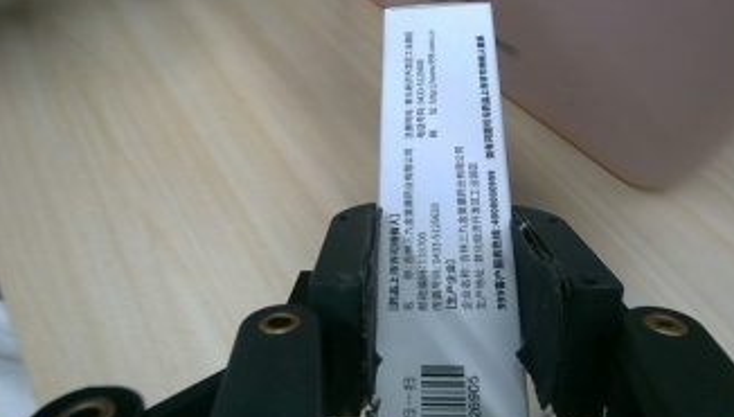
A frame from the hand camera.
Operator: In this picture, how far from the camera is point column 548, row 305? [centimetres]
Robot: It's 7.4 cm away.
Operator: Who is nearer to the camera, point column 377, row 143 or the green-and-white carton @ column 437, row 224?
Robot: Going with the green-and-white carton @ column 437, row 224.
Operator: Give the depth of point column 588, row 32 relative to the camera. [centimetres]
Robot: Point column 588, row 32 sits about 15.2 cm away.
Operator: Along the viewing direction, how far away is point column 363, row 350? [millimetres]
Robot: Depth: 77 mm.
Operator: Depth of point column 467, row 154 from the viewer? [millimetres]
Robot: I'd say 104 mm.
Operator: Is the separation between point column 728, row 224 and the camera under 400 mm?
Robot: Yes
